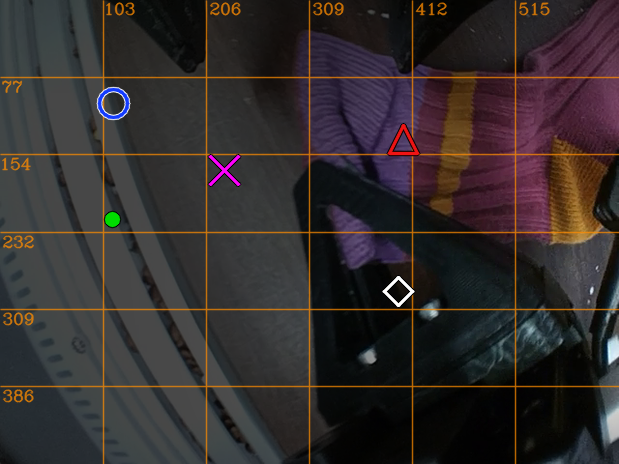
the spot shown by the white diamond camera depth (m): 0.132
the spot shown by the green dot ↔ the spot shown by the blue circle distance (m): 0.055
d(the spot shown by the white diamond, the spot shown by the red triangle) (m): 0.063
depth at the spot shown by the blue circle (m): 0.130
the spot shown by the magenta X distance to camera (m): 0.130
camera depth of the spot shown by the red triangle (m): 0.110
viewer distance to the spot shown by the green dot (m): 0.136
